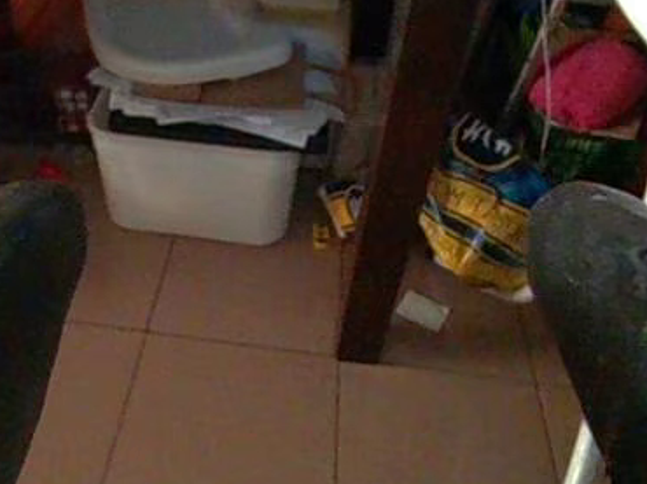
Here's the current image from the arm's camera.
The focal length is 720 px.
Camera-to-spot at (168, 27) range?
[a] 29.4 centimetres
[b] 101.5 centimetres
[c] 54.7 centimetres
[b]
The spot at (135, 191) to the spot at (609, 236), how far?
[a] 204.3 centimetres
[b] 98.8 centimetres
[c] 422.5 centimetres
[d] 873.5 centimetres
[b]
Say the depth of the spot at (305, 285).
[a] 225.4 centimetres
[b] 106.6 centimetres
[b]
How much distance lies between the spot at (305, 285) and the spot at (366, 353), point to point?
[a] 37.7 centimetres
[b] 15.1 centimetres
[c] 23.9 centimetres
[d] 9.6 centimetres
[b]
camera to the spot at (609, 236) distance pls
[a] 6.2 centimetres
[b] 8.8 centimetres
[b]
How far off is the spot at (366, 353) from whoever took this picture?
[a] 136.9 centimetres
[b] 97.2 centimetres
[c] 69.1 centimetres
[b]
